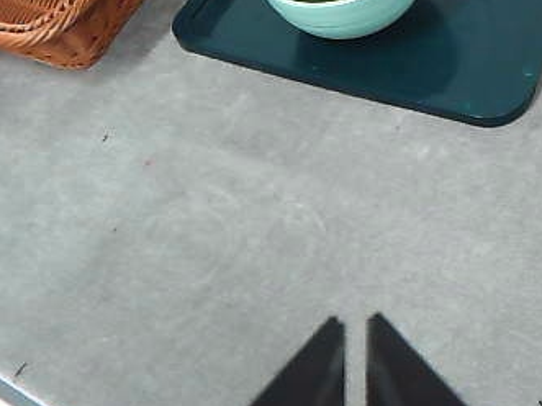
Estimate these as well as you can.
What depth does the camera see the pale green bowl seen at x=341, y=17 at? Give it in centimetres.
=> 43.6 centimetres
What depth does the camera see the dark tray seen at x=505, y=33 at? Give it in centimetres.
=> 44.4 centimetres
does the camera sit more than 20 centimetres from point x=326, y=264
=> yes
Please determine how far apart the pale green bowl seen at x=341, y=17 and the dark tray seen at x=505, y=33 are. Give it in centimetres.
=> 10.4 centimetres
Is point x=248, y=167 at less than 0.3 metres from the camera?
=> no
